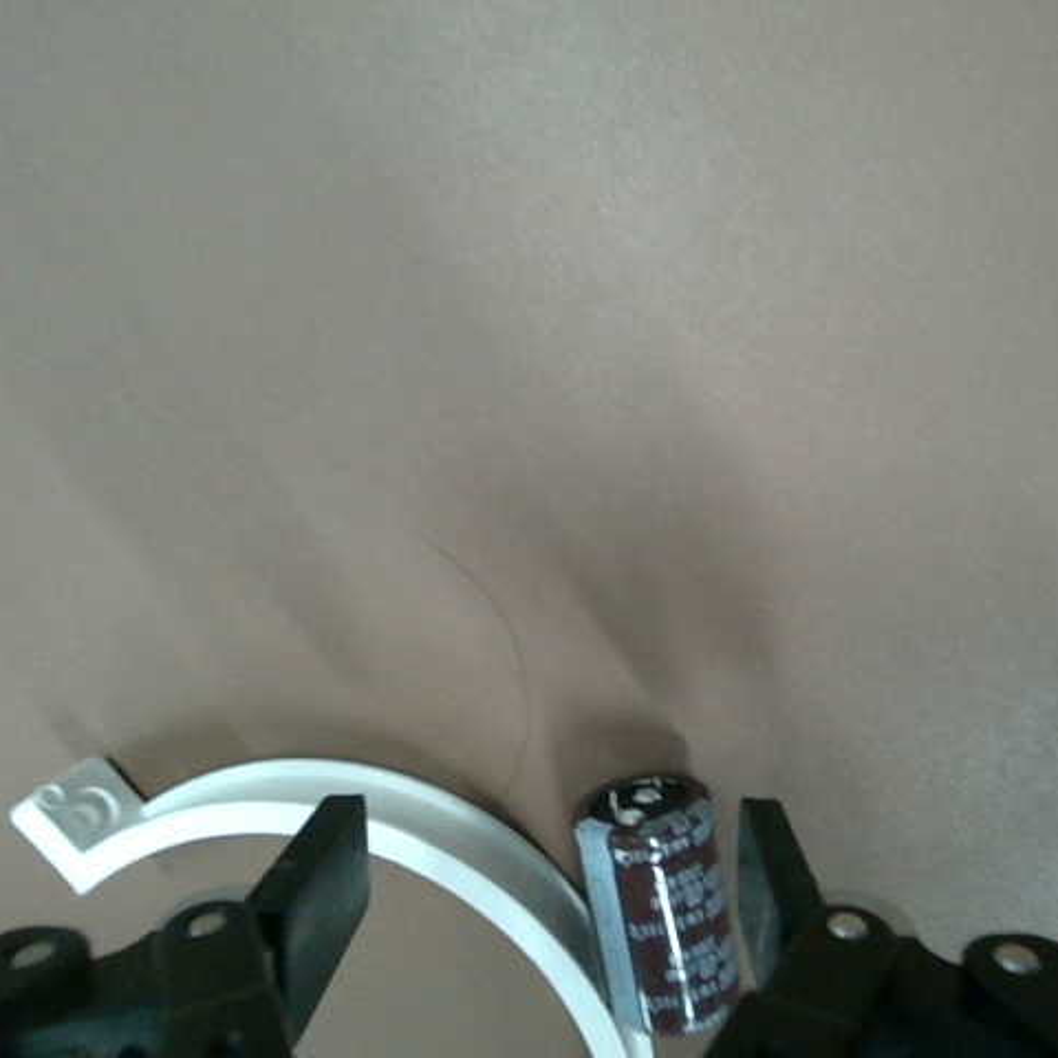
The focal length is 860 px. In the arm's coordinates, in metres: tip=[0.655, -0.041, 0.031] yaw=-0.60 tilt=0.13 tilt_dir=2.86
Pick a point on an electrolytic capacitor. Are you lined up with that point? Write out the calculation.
Electrolytic capacitor: pixel (662, 904)
Where the gripper would land: (572, 802)
Offset right in the image ≈ 0.021 m
Offset up in the image ≈ -0.013 m
Image right, in the arm's axes = (cos(yaw), sin(yaw)) = (cos(-0.60), sin(-0.60)) = (0.825, -0.565)
Image up, in the arm's axes = (-sin(yaw), cos(yaw)) = (0.565, 0.825)
Move = offset right × image right + offset up × image up = 0.021 × (0.825, -0.565) + (-0.013) × (0.565, 0.825) = (0.010, -0.023) m
New position = tip + move = (0.655, -0.041) + (0.010, -0.023) = (0.665, -0.064) m
Length of the move = √(0.010² + (-0.023)²) = 0.025 m
Lined up (within 0.02 m)? 0.025 ≥ 0.02, so no
